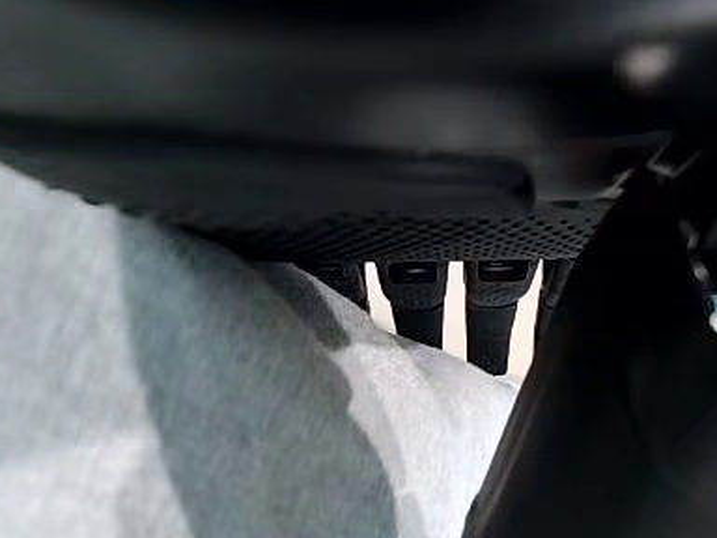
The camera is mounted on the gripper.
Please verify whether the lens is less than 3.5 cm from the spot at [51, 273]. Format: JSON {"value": false}
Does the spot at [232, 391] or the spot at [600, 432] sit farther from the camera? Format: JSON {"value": "spot at [232, 391]"}
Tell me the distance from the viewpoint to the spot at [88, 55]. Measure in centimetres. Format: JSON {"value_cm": 6.4}
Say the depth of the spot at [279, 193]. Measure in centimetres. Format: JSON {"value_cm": 8.1}
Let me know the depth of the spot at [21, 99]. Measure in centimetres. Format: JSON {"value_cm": 7.0}
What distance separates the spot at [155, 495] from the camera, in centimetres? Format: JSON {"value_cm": 8.0}
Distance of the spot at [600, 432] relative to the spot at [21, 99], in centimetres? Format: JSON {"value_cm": 7.6}
